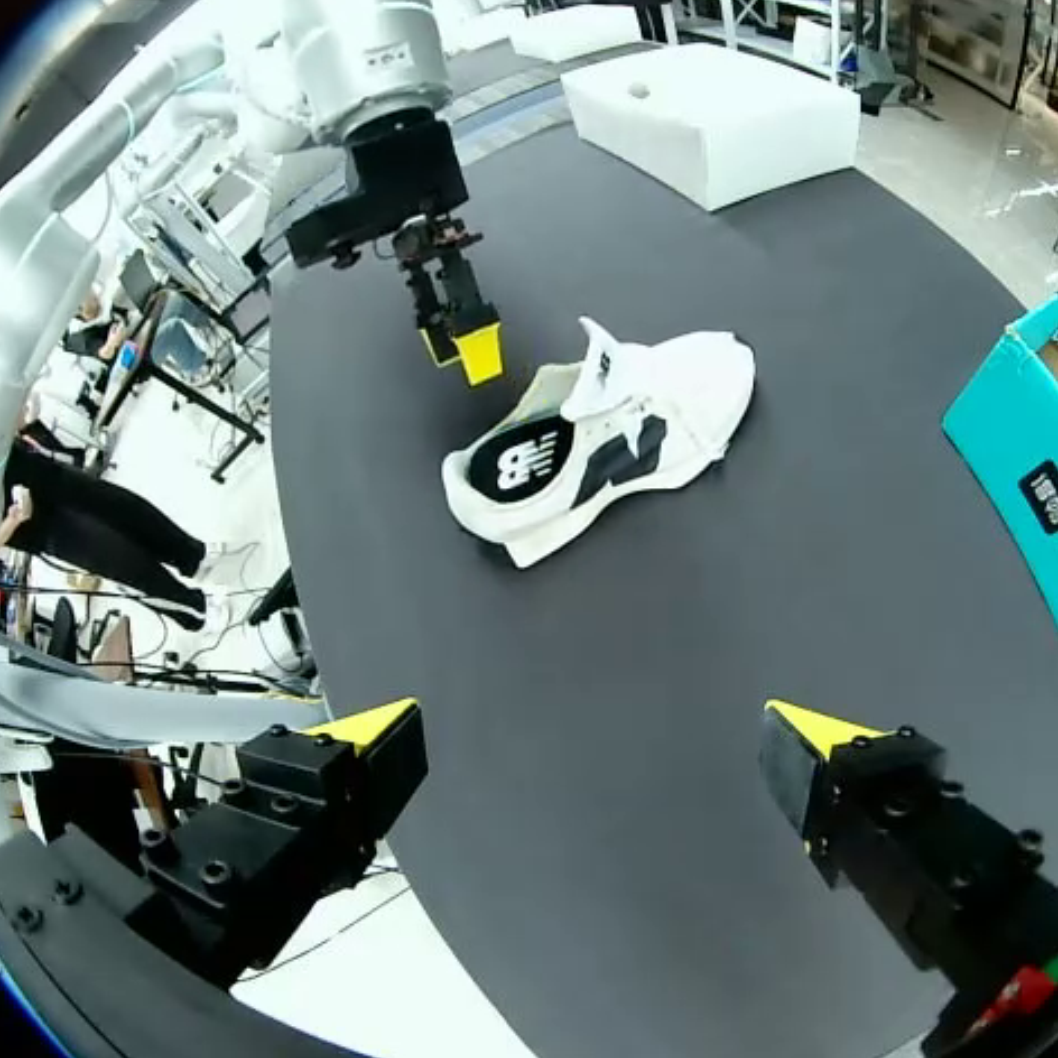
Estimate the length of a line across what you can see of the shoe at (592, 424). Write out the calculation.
Real size ≈ 14.1 cm
Edges: (537, 371), (660, 490)
Size in the image = √((660 − 537)² + (490 − 371)²) = 171 px
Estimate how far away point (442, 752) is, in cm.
38.7
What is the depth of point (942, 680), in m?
0.308
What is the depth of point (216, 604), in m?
1.508
